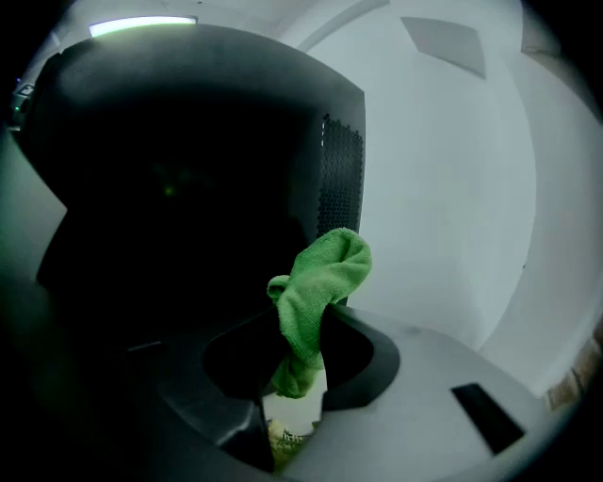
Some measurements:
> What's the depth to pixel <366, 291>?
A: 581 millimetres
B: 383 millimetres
B: 383 millimetres
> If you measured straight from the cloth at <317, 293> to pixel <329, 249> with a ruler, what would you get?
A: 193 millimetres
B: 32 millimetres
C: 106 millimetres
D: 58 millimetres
B: 32 millimetres
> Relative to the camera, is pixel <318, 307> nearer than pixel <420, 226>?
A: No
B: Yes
B: Yes
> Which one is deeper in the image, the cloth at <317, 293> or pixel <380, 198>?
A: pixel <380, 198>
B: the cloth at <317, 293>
A: pixel <380, 198>
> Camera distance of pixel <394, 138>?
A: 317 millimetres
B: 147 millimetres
A: 317 millimetres
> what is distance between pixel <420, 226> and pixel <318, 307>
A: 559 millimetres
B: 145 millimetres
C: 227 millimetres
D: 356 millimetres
D: 356 millimetres
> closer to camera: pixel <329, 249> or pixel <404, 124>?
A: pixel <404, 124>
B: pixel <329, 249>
B: pixel <329, 249>
